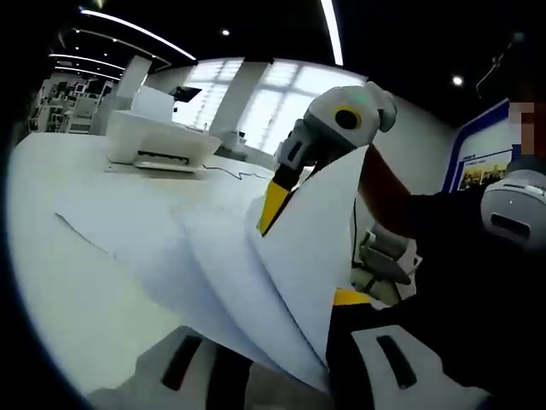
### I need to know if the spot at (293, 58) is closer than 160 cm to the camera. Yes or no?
No.

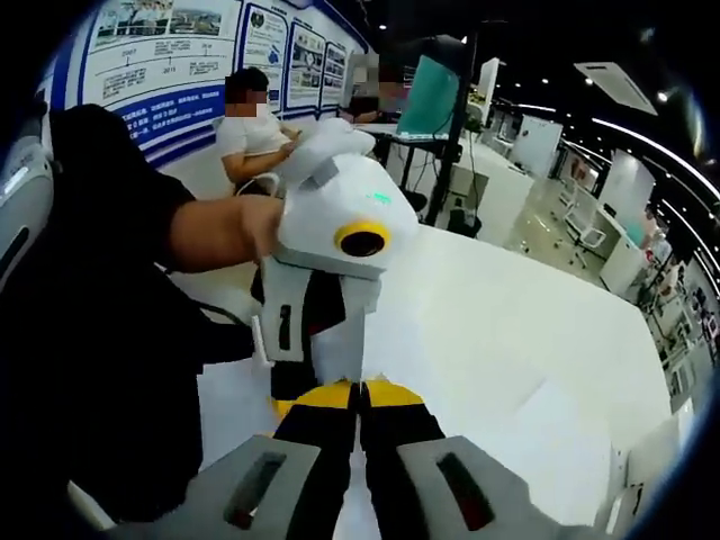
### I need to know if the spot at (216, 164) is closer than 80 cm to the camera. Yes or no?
No.

